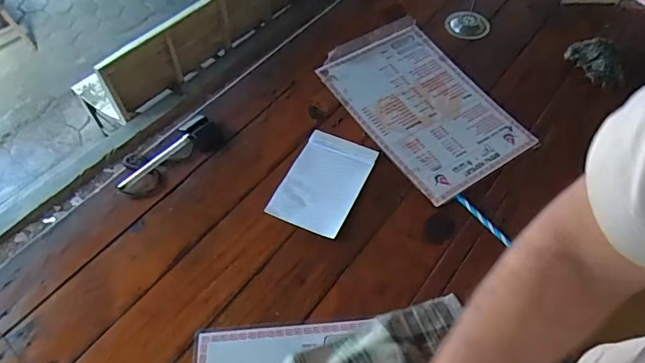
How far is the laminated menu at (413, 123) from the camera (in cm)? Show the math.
Edges: (352, 39), (487, 175)
Actual span ≈ 30.4 cm
Span in the image = sqrt((487 - 352)^2 + (175 - 39)^2) = 192 px
Focal length ≈ 440 px
Distance = focal length * actual span / span in the image = 440 * 30.4 / 192 = 69.7 cm
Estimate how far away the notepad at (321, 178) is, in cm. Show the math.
Edges: (346, 139), (299, 227)
Actual span ≈ 14.2 cm
Span in the image = sqrt((346 - 299)^2 + (227 - 139)^2) = 100 px
Distance = focal length * actual span / span in the image = 440 * 14.2 / 100 = 62.5 cm
